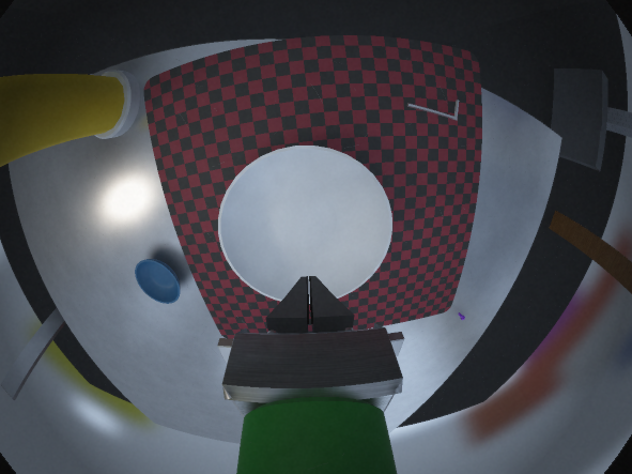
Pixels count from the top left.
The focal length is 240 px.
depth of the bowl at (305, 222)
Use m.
approximately 0.274 m

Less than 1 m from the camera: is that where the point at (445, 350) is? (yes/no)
yes

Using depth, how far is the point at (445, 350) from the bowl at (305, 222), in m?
approximately 0.450 m

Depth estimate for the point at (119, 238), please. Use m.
approximately 0.273 m

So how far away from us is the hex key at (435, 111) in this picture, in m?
approximately 0.220 m

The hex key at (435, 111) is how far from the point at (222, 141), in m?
approximately 0.243 m

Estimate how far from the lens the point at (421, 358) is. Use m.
approximately 0.446 m

